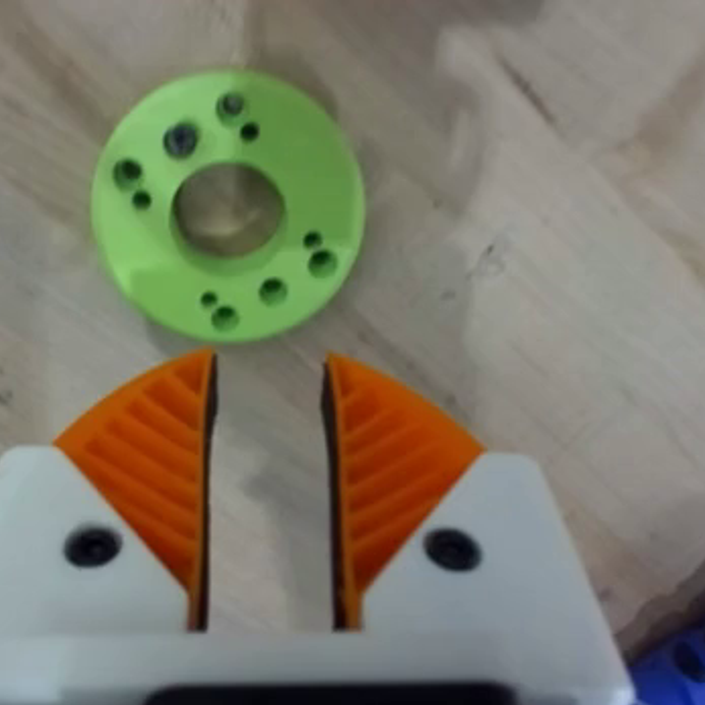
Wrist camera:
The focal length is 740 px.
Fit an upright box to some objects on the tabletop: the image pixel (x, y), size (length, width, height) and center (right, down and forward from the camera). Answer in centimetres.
green ring disc: [183, 126], [8.5, 8.5, 2.0], [-4.1, -4.8, 24.3] cm

